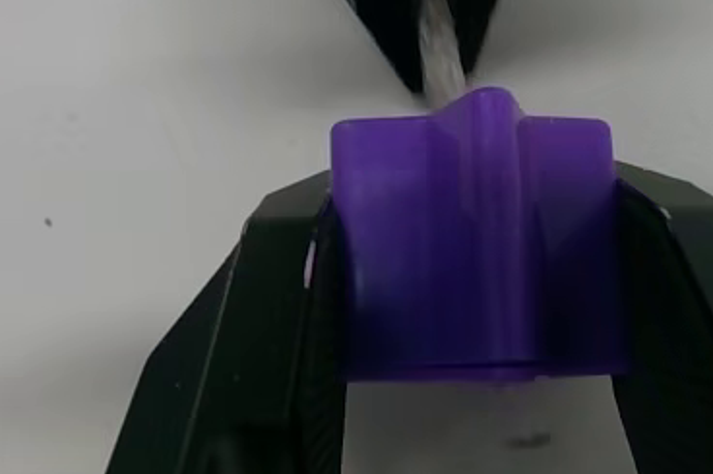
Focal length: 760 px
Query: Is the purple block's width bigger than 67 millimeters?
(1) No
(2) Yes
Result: 1
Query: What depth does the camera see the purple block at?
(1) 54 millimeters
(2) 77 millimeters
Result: 2
